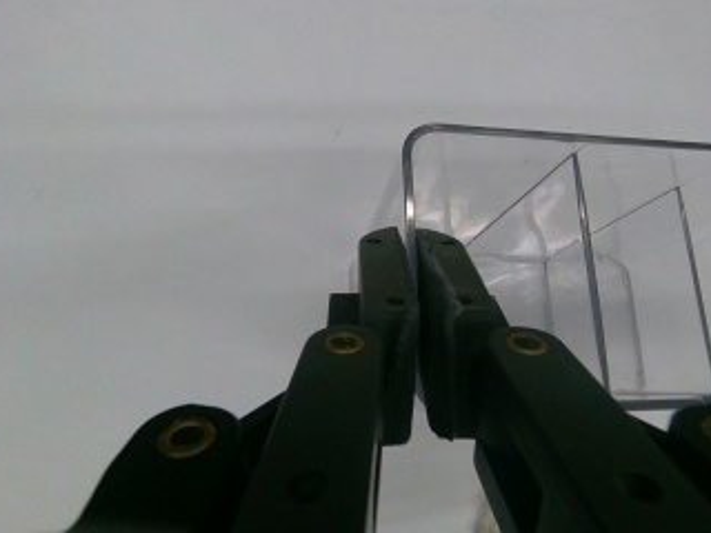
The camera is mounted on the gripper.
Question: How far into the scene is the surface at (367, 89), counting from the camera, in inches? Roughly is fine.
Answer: About 9in

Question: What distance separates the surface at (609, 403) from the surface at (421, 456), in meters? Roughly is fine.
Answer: About 0.14m

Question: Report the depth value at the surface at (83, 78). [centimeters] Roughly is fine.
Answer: About 20cm

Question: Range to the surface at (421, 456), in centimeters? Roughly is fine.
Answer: About 19cm

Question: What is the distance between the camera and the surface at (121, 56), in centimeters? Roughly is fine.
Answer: About 21cm

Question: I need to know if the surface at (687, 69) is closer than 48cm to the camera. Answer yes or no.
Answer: Yes

